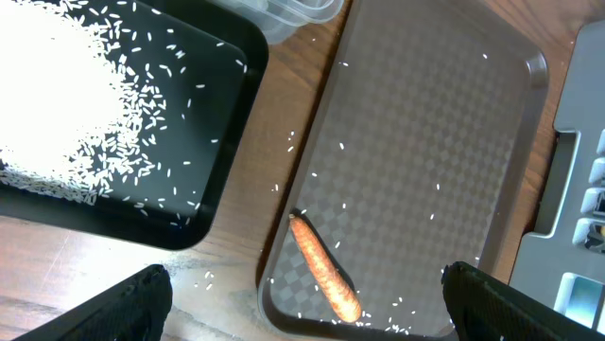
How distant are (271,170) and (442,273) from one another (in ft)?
0.830

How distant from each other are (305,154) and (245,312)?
0.536 ft

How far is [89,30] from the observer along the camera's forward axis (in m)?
0.232

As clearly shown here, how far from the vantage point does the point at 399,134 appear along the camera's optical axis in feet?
1.116

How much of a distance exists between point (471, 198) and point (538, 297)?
159mm

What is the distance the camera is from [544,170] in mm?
435

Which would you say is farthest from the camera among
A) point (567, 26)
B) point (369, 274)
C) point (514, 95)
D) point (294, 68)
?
point (567, 26)

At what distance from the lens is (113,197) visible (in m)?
0.246

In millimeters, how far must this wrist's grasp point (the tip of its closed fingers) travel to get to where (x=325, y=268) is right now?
211

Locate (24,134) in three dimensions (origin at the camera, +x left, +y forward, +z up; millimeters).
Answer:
(206, 223, 26)

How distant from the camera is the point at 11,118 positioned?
220 millimetres

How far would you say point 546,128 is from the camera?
431 mm

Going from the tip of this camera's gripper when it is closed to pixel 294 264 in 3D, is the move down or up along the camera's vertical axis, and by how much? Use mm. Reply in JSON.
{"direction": "down", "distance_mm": 60}

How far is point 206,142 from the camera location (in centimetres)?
26.9

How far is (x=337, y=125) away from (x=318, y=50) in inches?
2.98

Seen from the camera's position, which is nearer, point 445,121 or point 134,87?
point 134,87

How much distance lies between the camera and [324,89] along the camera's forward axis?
30.4 cm

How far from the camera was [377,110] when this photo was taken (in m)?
0.328

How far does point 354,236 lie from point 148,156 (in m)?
0.213

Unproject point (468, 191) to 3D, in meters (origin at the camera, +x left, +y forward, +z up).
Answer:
(-0.205, 0.382, -0.026)

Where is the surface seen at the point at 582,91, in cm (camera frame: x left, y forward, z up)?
(-37.9, 41.5, 10.9)

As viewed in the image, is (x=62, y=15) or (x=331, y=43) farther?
(x=331, y=43)

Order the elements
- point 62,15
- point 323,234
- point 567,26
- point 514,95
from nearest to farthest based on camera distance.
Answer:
point 62,15
point 323,234
point 514,95
point 567,26

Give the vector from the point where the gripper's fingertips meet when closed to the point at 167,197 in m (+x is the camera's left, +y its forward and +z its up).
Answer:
(0.116, 0.166, 0.011)

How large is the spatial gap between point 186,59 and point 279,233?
0.176 meters

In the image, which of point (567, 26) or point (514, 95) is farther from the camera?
point (567, 26)

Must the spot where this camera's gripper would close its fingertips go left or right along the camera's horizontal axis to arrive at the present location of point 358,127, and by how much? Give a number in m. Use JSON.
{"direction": "right", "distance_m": 0.057}
